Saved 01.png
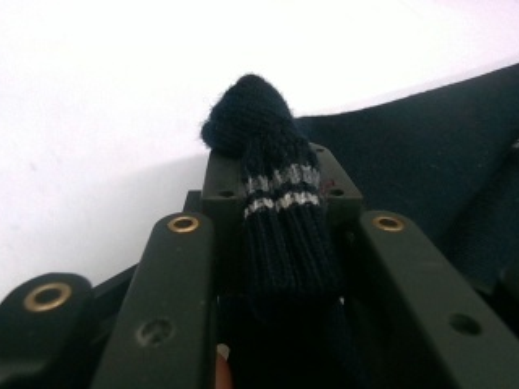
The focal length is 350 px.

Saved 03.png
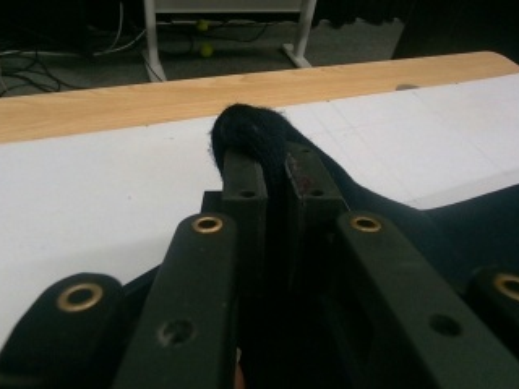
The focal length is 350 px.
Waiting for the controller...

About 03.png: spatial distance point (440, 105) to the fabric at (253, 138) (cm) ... 39.8
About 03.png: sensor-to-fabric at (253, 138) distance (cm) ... 10.6
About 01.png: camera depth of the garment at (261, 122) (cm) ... 10.8
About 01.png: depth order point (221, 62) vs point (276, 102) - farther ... point (221, 62)
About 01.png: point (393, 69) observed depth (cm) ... 21.9
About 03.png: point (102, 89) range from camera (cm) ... 38.1
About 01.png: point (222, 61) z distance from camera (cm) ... 19.2
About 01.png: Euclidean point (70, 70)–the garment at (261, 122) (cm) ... 11.5
